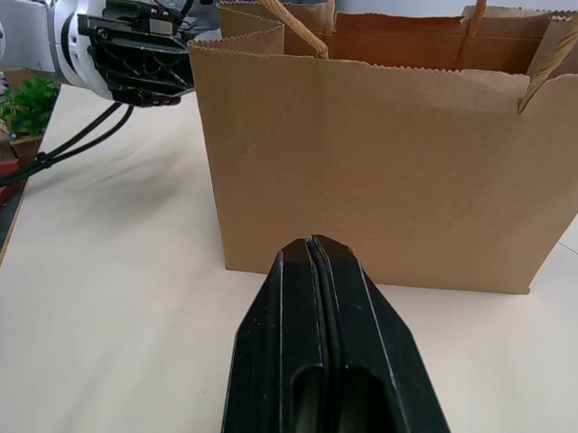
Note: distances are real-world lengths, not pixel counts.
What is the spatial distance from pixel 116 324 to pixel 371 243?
16.0 centimetres

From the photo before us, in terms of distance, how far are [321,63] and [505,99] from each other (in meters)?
0.080

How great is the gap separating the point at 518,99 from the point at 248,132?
121 millimetres

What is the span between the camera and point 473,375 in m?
0.188

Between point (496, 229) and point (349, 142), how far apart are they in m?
0.097

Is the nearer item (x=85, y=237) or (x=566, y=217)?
(x=566, y=217)

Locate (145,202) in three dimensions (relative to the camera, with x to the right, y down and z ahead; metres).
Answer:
(-0.120, -0.012, 0.308)

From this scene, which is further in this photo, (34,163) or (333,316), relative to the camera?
(34,163)

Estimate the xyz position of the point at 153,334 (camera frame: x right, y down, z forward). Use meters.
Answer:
(-0.076, 0.069, 0.208)

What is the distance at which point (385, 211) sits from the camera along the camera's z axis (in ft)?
0.640

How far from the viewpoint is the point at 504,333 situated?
0.207m

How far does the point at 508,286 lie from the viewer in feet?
0.728

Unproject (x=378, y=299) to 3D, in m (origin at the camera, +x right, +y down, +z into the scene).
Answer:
(0.018, 0.016, 0.067)

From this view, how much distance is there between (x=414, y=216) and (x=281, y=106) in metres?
0.093

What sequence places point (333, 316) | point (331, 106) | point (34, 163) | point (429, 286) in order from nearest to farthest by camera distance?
point (333, 316) < point (331, 106) < point (429, 286) < point (34, 163)

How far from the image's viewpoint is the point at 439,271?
219mm

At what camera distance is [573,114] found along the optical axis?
0.496 feet

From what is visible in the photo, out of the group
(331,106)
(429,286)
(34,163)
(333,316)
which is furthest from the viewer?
(34,163)

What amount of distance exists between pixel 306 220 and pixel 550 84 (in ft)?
0.419

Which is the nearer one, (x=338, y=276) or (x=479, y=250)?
(x=338, y=276)

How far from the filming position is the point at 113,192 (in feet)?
1.058

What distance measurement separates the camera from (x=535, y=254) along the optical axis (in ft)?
0.667

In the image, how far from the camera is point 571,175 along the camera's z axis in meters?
0.169
